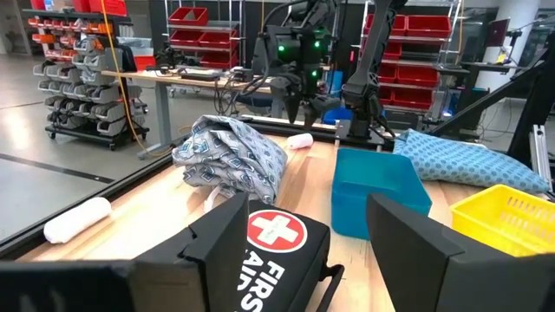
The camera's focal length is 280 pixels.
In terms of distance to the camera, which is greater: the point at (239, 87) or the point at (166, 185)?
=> point at (239, 87)
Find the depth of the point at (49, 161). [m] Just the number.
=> 2.41
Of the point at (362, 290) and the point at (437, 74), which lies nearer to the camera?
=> point at (362, 290)
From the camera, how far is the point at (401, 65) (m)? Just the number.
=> 3.84
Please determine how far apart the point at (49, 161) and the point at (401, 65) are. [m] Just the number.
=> 4.14
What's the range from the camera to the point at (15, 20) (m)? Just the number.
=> 4.87
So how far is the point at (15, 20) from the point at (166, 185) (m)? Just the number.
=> 6.69
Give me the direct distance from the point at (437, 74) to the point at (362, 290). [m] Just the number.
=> 4.18
